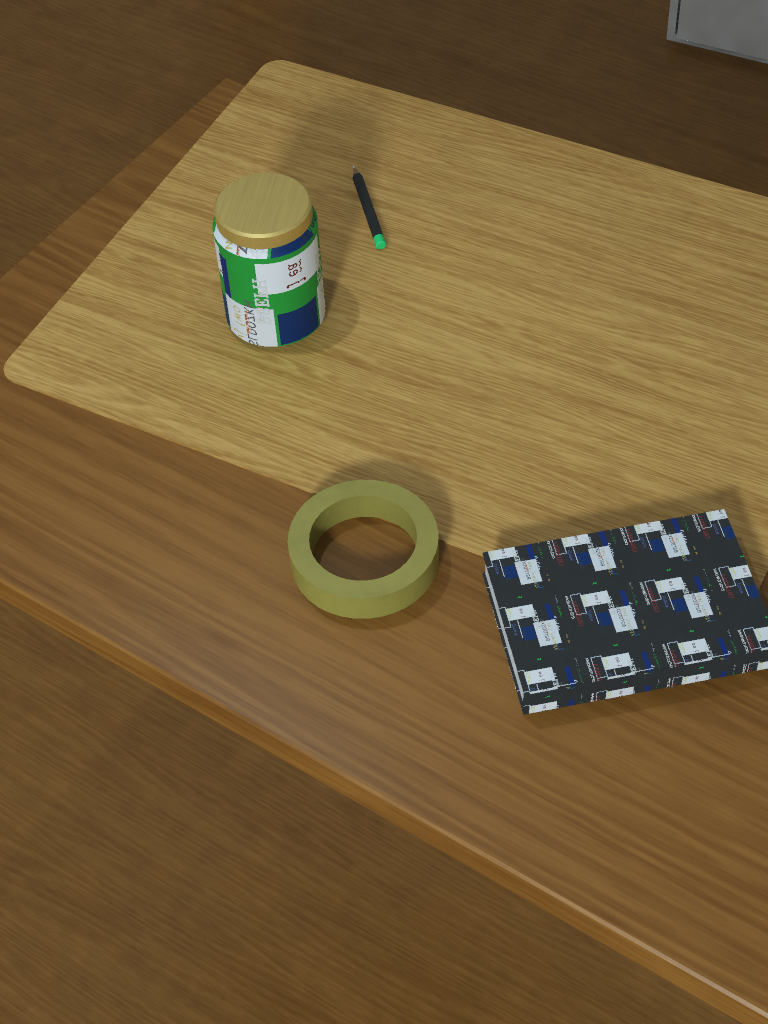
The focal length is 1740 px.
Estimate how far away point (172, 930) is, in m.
1.99
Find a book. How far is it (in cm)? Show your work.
Location: (626, 611)
Opposite edges: (500, 634), (755, 585)
Size in the image = √((755 − 500)² + (634 − 585)²) = 260 px
Real size ≈ 17.6 cm
Distance from the camera = focal length × real size ÷ size in the image = 1740 × 17.6 ÷ 260 = 117.8 cm
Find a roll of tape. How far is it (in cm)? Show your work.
Location: (366, 592)
Opposite edges: (289, 549), (438, 549)
Size in the image = 438 − 289 = 149 px
Real size ≈ 10.4 cm
Distance from the camera = focal length × real size ÷ size in the image = 1740 × 10.4 ÷ 149 = 121.4 cm
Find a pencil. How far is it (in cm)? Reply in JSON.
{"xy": [368, 209], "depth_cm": 146.1}
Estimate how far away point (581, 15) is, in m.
3.05
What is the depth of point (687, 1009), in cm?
190.5
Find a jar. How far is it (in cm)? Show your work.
Location: (269, 259)
Opposite edges: (260, 173), (276, 345)
Size in the image = √((276 − 260)² + (345 − 173)²) = 173 px
Real size ≈ 13.4 cm
Distance from the camera = focal length × real size ÷ size in the image = 1740 × 13.4 ÷ 173 = 134.8 cm
